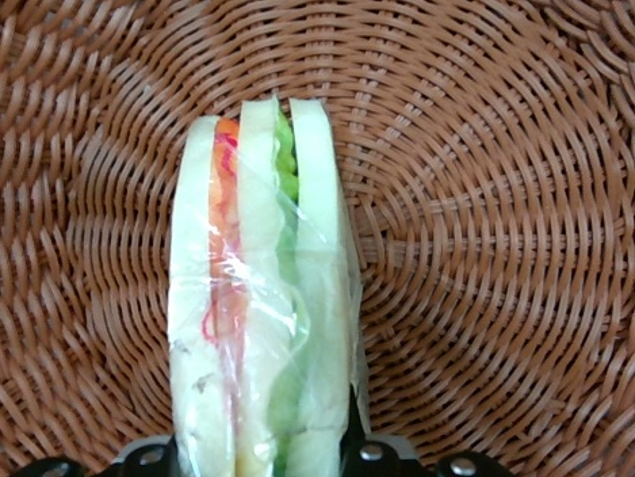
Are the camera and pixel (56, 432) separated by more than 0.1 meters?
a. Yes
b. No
a. Yes
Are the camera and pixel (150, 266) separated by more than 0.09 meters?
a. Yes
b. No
a. Yes
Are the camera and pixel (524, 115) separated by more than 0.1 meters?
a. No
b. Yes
b. Yes
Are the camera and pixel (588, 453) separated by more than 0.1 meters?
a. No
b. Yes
b. Yes
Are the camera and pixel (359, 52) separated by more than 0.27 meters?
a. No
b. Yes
a. No
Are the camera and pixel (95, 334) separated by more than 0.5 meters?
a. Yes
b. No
b. No
